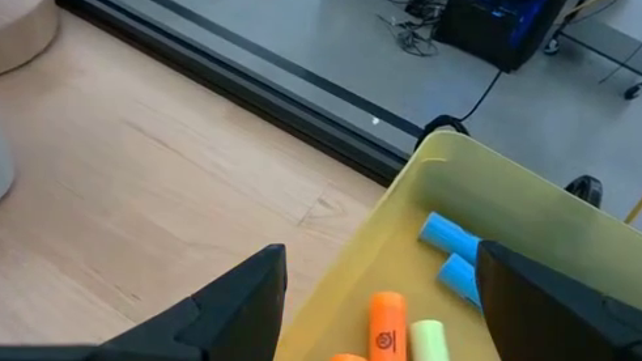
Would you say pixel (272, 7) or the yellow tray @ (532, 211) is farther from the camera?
Pixel (272, 7), by depth.
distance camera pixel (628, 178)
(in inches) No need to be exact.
That's 68 in.
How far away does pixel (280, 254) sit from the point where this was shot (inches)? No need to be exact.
4 in, roughly.
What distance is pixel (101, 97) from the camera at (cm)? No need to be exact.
Roughly 29 cm.
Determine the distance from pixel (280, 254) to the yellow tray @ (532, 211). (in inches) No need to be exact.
Around 7 in, point to point.
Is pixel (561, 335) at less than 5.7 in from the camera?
Yes.
